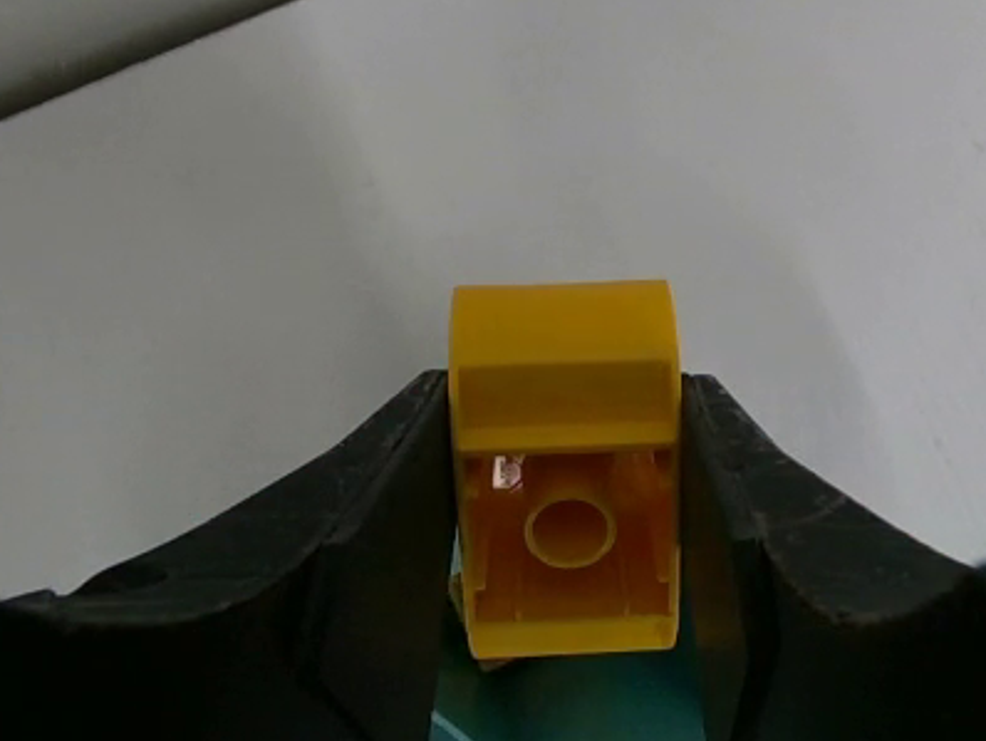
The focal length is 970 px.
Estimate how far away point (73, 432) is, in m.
0.255
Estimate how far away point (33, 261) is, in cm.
25.3
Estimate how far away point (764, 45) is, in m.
0.299
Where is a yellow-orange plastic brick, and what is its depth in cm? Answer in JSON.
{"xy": [561, 368], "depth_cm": 13.1}
